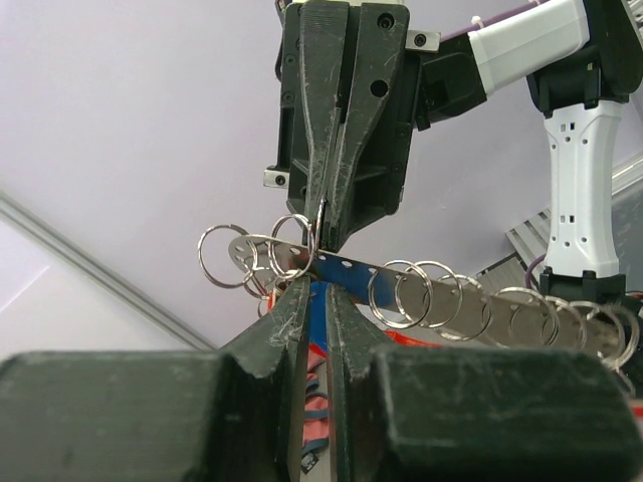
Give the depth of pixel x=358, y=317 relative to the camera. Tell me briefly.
Measured from the camera, pixel x=358, y=317 is 10.3 centimeters away.

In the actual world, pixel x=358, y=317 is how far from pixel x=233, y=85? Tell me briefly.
Between pixel x=358, y=317 and pixel x=233, y=85, the distance is 63.7 centimeters.

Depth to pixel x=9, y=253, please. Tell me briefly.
In camera coordinates, pixel x=9, y=253 has a depth of 74.1 centimeters.

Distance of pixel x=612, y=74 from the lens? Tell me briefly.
Pixel x=612, y=74 has a depth from the camera of 39.4 centimeters.

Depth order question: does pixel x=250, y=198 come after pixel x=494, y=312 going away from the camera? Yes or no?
Yes.

